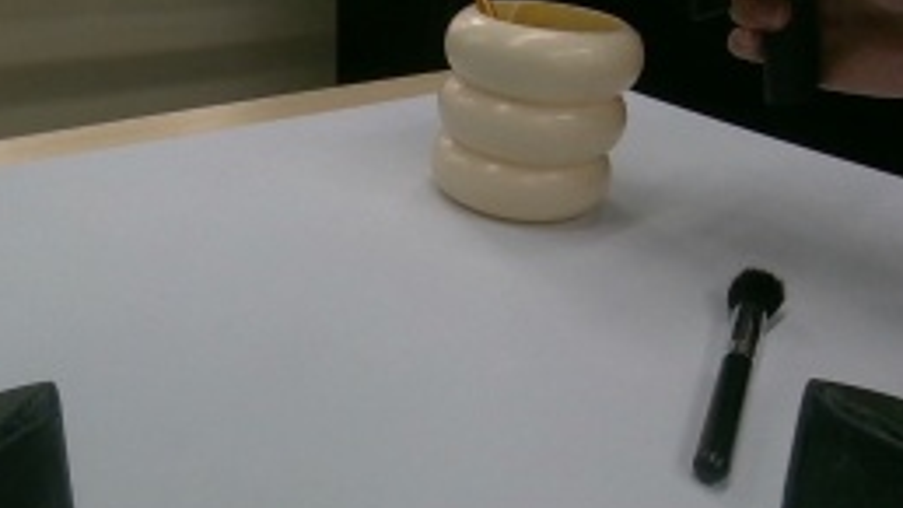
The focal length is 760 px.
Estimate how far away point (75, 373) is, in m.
0.281
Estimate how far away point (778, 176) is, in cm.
50.6
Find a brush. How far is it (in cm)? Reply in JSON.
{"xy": [736, 369], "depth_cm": 29.4}
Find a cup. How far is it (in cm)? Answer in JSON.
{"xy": [540, 106], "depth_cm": 37.9}
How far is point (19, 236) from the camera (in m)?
0.364
